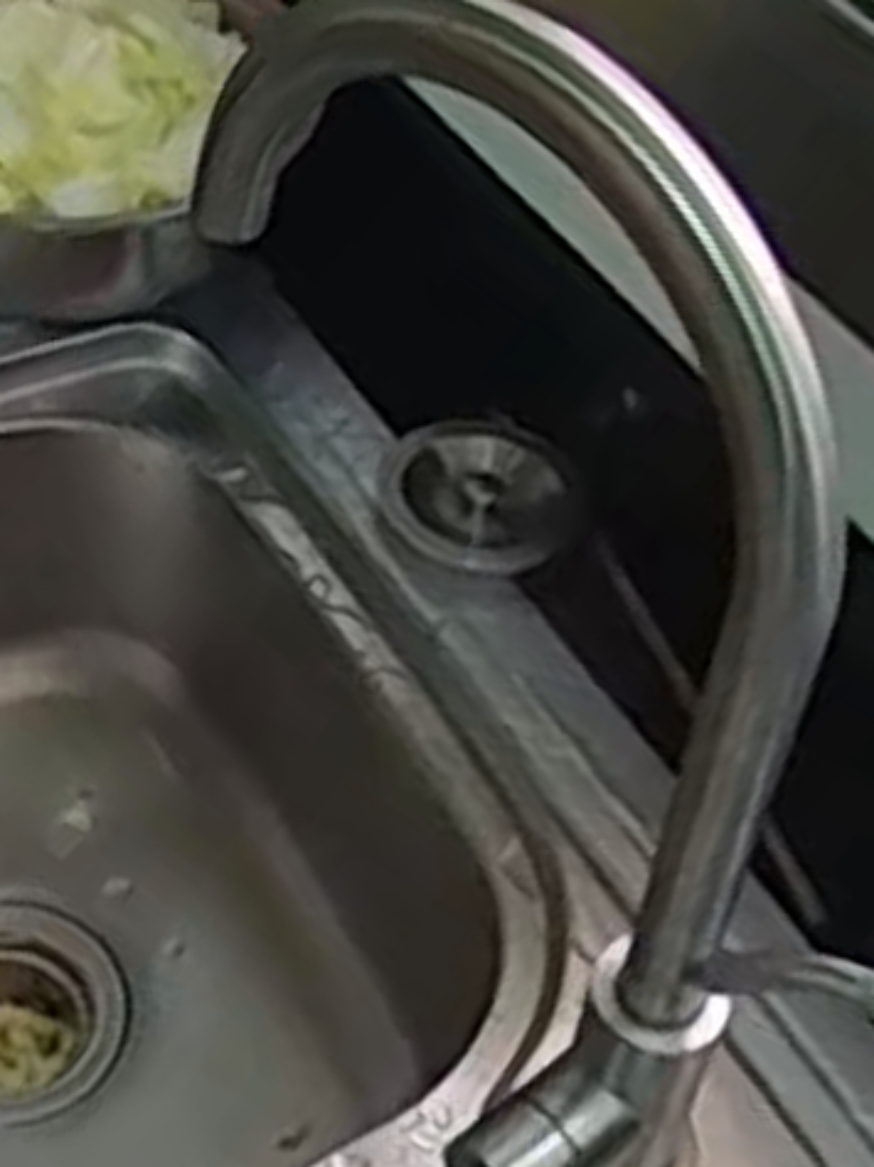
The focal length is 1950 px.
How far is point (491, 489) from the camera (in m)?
0.80
